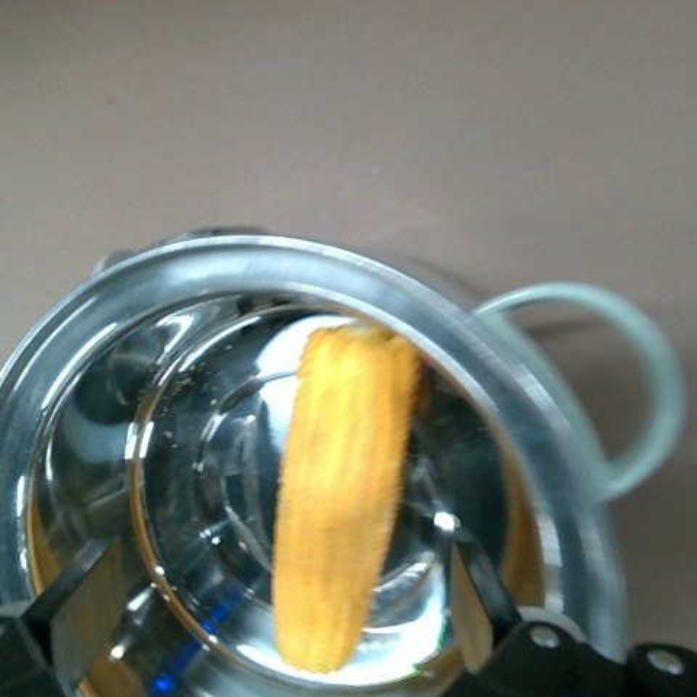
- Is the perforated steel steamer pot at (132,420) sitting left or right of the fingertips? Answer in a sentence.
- Compared with the jaws, the perforated steel steamer pot at (132,420) is off to the left.
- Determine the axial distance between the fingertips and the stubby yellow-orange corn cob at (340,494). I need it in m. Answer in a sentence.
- To be level with the stubby yellow-orange corn cob at (340,494), the gripper must still advance 0.055 m.
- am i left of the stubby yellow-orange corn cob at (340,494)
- Yes.
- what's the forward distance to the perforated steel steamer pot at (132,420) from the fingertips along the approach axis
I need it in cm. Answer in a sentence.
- Looking down the gripper's axis, the fingertips are behind the perforated steel steamer pot at (132,420) by 11.8 cm.
